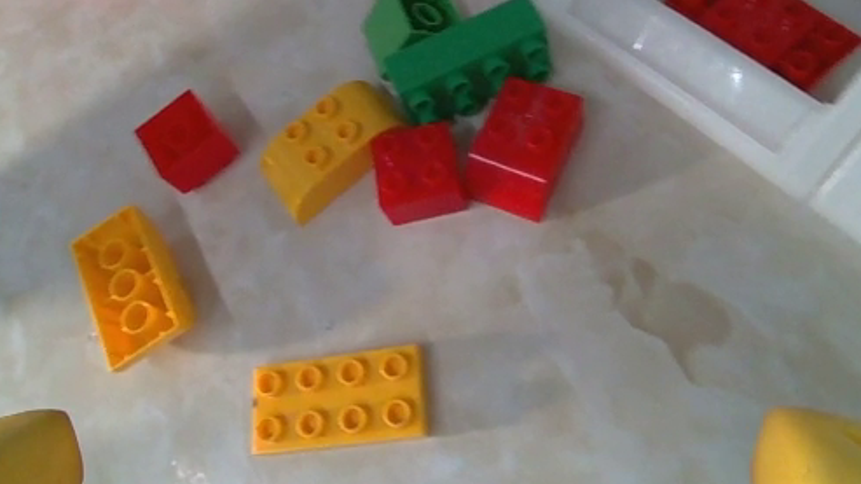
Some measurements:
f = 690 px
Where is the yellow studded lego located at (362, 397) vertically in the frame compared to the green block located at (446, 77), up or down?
down
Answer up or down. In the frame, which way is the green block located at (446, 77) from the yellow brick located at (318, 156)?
up
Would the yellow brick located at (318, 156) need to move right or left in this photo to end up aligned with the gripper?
right
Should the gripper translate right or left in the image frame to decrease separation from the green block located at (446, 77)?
right
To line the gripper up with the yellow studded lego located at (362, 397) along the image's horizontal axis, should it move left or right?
left
